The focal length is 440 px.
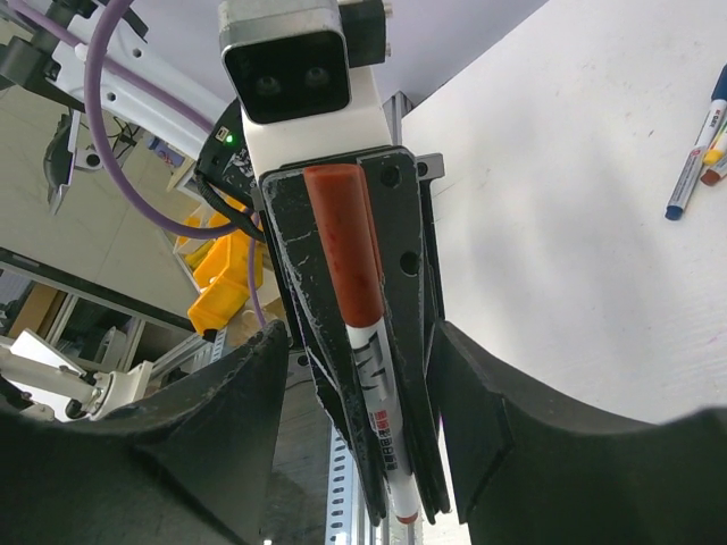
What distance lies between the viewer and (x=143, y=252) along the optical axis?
2.729m

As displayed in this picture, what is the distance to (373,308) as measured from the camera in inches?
4.30

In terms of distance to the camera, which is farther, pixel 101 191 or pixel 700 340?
pixel 101 191

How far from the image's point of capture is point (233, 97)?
2.416ft

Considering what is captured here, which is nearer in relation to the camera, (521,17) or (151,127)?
(151,127)

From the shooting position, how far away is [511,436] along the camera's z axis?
0.230ft

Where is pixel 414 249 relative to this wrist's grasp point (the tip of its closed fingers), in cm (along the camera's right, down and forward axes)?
(1.9, -2.7, 1.2)

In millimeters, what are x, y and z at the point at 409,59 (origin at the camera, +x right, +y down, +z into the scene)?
(71, -347, 705)

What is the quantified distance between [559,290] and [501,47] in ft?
1.269

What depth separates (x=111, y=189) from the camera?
2.721 meters

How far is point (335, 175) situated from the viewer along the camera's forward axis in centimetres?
9.0

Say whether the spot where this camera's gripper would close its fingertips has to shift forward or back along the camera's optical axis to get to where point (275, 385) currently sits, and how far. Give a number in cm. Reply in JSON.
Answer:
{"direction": "back", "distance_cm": 2.7}

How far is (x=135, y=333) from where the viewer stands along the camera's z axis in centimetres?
261.9

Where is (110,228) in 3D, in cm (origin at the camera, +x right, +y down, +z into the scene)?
(-152.8, -28.1, 263.3)

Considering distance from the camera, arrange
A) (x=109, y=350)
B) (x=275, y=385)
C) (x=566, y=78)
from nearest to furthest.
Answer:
(x=275, y=385), (x=566, y=78), (x=109, y=350)

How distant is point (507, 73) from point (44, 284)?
2.631 meters

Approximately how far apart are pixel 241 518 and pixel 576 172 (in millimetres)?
418

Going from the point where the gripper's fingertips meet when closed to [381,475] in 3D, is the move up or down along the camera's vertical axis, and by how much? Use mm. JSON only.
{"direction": "down", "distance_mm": 46}

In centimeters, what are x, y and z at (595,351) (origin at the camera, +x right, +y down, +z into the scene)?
(17.2, 5.7, 32.9)

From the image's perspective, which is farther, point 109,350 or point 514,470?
point 109,350

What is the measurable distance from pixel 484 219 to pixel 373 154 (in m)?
0.332

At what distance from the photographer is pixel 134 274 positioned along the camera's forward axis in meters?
2.646

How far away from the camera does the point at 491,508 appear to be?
0.081 meters

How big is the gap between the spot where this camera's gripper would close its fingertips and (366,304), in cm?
4.3

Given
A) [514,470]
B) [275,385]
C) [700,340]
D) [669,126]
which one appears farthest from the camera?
[669,126]

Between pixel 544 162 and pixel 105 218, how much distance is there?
2799mm

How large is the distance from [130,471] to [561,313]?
36.3 centimetres
